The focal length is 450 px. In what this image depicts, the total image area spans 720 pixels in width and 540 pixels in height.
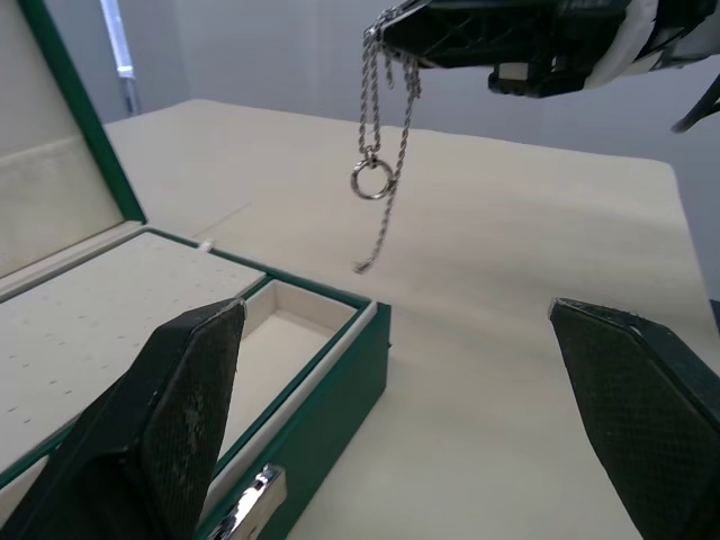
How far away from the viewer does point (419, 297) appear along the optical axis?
31.0cm

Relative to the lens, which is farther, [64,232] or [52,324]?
[64,232]

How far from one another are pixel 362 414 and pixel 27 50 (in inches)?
10.26

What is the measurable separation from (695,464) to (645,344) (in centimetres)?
1.8

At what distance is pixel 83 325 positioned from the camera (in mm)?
196

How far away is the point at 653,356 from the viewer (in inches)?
2.70

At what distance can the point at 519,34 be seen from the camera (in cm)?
17.3

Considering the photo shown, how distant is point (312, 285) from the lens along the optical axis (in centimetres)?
22.2

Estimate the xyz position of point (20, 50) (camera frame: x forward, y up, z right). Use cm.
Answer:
(23.5, 11.7, -17.8)

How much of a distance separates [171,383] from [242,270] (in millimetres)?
172

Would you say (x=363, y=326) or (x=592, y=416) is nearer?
(x=592, y=416)

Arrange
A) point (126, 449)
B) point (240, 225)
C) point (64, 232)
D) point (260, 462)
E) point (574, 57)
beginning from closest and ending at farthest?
point (126, 449) < point (260, 462) < point (574, 57) < point (64, 232) < point (240, 225)

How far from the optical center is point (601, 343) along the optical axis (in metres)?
0.081

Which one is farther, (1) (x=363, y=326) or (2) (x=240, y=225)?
(2) (x=240, y=225)

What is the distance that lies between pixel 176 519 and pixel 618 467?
73 mm

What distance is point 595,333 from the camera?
3.24 inches

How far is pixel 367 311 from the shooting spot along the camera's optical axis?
0.202 meters

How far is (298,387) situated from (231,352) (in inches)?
2.97

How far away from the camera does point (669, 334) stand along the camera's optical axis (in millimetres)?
72

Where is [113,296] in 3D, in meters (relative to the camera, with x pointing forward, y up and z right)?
(0.213, -0.012, -0.117)

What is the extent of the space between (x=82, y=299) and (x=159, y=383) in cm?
17.9

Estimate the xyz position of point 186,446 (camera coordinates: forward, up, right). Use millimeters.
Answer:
(69, -27, -27)

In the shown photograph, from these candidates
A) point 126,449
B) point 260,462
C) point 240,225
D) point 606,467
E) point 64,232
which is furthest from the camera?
point 240,225
